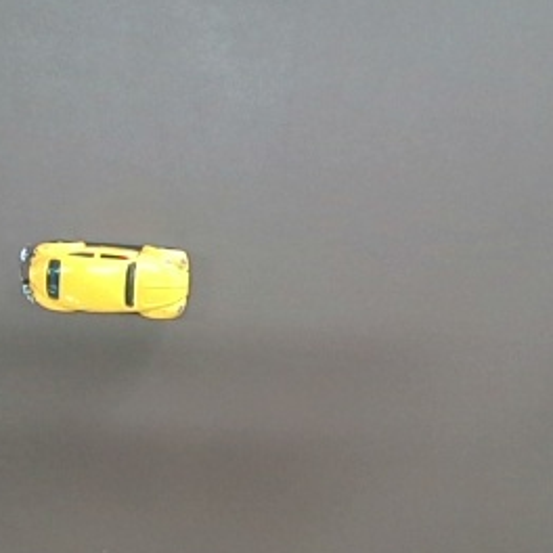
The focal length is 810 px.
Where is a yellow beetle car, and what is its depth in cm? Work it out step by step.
Position in the image: (105, 277)
Edges: (22, 271), (187, 285)
Size in the image = sqrt((187 - 22)**2 + (285 - 271)**2) = 166 px
Real size ~ 11.0 cm
Depth = focal length * real size / size in the image = 810 * 11.0 / 166 = 53.7 cm
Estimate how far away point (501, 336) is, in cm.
56.9
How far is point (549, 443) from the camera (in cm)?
58.0
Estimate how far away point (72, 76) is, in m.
0.542
